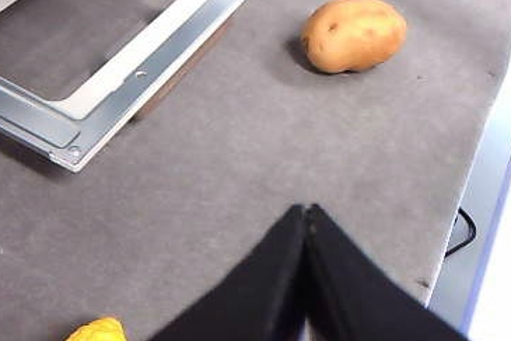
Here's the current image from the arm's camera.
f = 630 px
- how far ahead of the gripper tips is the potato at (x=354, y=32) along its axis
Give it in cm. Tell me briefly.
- Approx. 40.2 cm.
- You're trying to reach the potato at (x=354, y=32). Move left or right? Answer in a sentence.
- I'd say right.
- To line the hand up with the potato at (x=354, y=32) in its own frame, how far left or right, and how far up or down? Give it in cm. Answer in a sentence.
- It's 4.0 cm right and 6.2 cm down in the gripper's frame.
